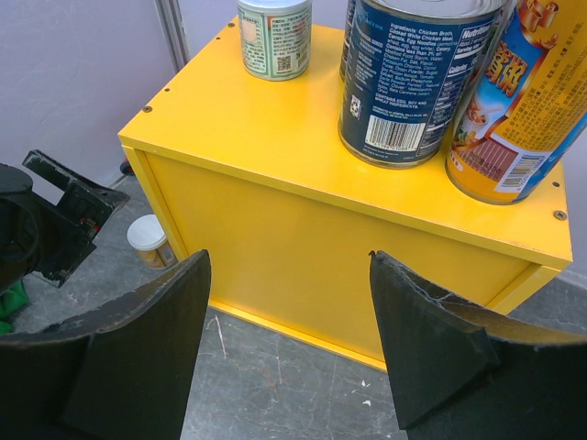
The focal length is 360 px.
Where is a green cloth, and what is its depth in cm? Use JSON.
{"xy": [15, 297], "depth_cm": 55.5}
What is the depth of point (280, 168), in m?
0.271
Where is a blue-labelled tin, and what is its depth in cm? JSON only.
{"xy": [415, 49], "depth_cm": 19.8}
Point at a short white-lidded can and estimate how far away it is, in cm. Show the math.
Position in the image: (276, 27)
Edge pixels: (241, 40), (310, 40)
Size in the image = 310 - 241 = 69 px
True size: about 6.2 cm
Depth = focal length * true size / size in the image = 360 * 6.2 / 69 = 32.3 cm
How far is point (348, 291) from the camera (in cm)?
37.9
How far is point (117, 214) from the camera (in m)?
0.677
